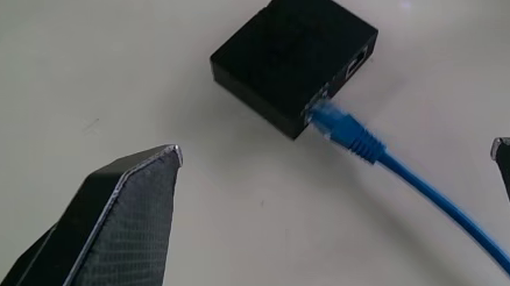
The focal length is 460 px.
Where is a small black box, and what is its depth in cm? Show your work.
Pixel: (302, 47)
Edges: (247, 104), (337, 4)
Size in the image = √((337 - 247)² + (104 - 4)²) = 135 px
Physical size ≈ 5.9 cm
Depth = focal length · physical size / size in the image = 460 · 5.9 / 135 = 20.1 cm
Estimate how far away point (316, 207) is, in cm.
18.1
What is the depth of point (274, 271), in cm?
16.9
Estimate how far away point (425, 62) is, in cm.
21.3
